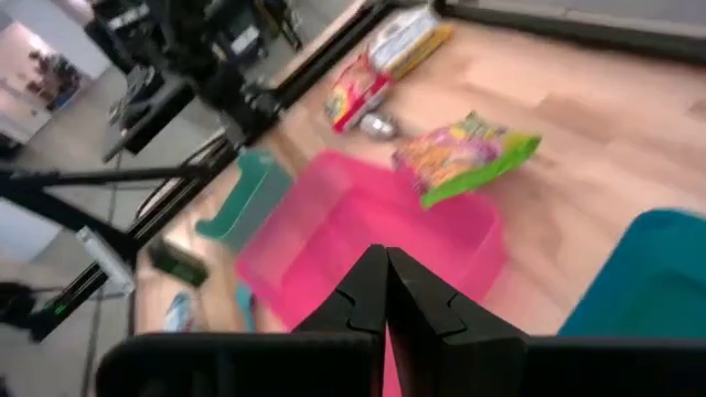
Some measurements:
Is the blue tray at (643,301) located right or left of the gripper in the camera view?
Right.

Is the pink tray at (349,208) within 200 millimeters of the gripper's fingertips, taking the shortest straight path?
No.

Hey, in this wrist-cam shot, is the blue tray at (643,301) down or up from the pink tray at (349,208)?
Down.

